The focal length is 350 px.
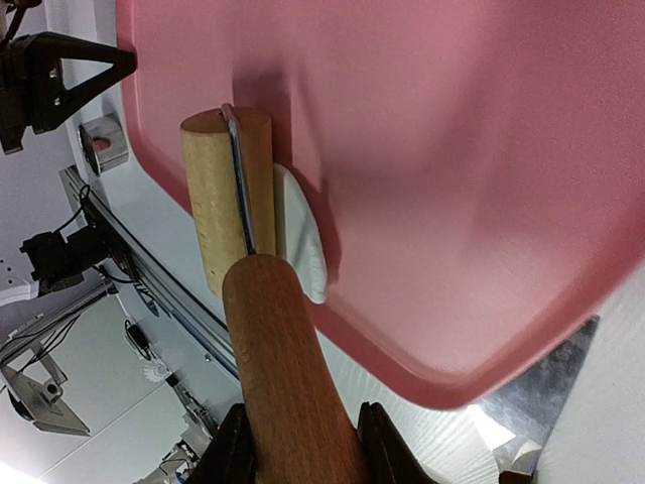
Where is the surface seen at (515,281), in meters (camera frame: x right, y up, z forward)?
(0.071, -0.014, 0.109)

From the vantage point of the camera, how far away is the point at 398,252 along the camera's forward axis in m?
0.140

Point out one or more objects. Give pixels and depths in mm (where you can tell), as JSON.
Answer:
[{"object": "wooden rolling pin", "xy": [223, 202], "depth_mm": 141}, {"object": "small metal ring cutter", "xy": [102, 144]}]

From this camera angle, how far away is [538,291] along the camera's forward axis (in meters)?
0.104

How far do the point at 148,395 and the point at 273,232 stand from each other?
5.955 feet

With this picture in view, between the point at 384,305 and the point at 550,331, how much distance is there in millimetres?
79

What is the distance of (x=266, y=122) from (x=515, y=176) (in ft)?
0.312

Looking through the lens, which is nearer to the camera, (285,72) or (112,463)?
(285,72)

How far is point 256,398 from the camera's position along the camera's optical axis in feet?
0.287

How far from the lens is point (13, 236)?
0.513 metres

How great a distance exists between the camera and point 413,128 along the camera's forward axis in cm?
10.8

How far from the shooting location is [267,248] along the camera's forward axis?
0.159 metres

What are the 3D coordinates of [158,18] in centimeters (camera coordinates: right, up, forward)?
(-9.3, 13.4, 16.3)

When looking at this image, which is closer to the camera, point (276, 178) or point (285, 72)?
point (285, 72)

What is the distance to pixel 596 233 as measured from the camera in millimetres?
81

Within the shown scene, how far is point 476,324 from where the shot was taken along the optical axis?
0.429ft

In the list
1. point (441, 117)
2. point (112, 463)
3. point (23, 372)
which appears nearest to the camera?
point (441, 117)

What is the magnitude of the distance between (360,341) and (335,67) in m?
0.140
